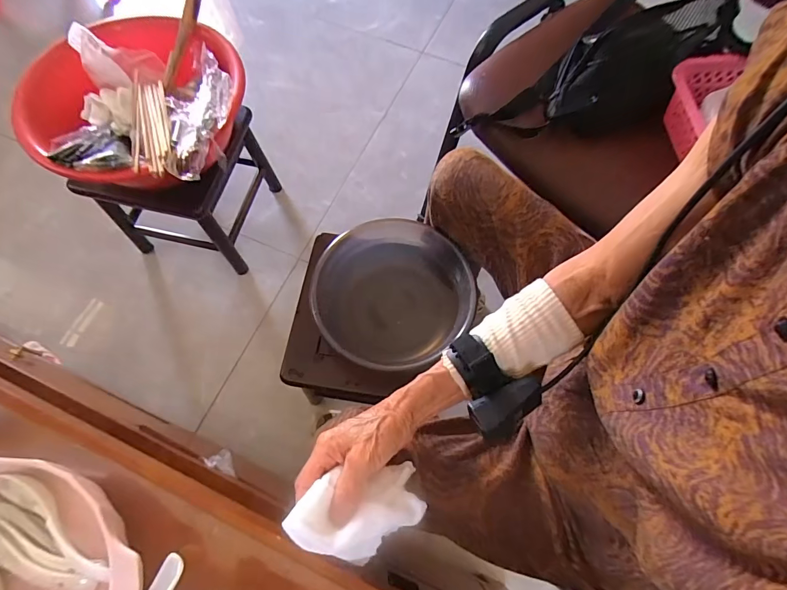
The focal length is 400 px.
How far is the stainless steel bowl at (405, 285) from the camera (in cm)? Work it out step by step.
Edge pixels: (309, 294), (479, 294)
Actual size ≈ 26.4 cm
Size in the image = 479 - 309 = 170 px
Depth = focal length × actual size / size in the image = 400 × 26.4 / 170 = 62.1 cm
